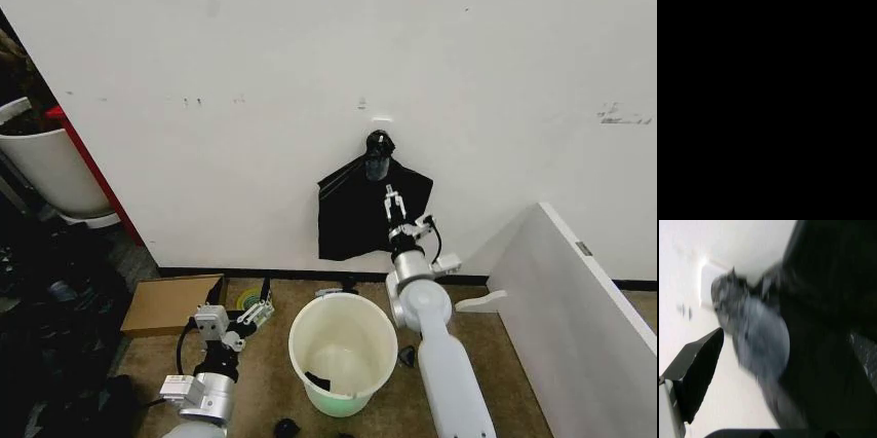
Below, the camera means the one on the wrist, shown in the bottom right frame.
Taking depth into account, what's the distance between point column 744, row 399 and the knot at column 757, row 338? Approx. 15.6cm.
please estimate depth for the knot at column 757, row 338 Approx. 13.8cm.
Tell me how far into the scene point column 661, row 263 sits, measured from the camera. Approx. 20.9cm.
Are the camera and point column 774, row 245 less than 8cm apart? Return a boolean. False
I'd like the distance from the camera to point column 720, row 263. Approx. 18.1cm.
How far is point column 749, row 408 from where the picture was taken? Approx. 26.8cm.
